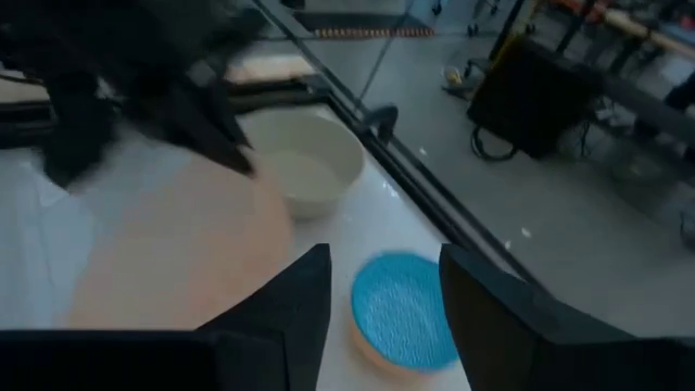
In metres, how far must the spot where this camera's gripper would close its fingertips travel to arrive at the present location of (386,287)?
0.26

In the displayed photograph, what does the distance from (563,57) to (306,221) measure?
2.36 m

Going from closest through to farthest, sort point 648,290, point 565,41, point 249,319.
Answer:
1. point 249,319
2. point 648,290
3. point 565,41

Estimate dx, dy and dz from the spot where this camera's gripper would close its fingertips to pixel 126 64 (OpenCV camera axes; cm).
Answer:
(-14.4, -9.9, 10.2)

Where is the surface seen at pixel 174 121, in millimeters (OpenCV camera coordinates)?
(-117, -51, 236)

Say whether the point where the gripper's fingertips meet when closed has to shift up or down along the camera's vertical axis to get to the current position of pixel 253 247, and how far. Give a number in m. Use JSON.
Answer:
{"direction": "down", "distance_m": 0.037}

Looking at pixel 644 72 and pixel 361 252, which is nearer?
pixel 361 252

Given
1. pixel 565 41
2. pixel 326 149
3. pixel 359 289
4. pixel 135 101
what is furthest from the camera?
pixel 565 41

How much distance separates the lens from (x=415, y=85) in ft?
9.04

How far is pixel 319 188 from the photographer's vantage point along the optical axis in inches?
19.08

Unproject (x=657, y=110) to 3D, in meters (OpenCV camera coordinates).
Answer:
(1.891, -0.538, 2.156)

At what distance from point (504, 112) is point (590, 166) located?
779 millimetres

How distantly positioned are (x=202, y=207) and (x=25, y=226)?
0.17 m

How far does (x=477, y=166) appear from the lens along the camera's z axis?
85.42 inches

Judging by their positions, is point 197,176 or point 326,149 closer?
point 197,176

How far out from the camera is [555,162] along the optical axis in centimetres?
243.2

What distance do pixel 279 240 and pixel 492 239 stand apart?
1.58 meters

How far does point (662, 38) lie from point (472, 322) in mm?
2667

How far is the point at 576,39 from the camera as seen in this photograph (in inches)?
99.21

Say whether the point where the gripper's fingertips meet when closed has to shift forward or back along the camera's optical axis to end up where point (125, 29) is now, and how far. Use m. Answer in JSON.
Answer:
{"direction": "forward", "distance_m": 0.095}

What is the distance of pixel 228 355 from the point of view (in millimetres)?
39

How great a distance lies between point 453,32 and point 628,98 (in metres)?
2.09

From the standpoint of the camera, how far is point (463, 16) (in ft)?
13.59

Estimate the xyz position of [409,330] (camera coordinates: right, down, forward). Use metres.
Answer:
(0.058, 0.127, 0.340)

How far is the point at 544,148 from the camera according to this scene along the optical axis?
2300 millimetres

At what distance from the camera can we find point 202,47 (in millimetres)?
236
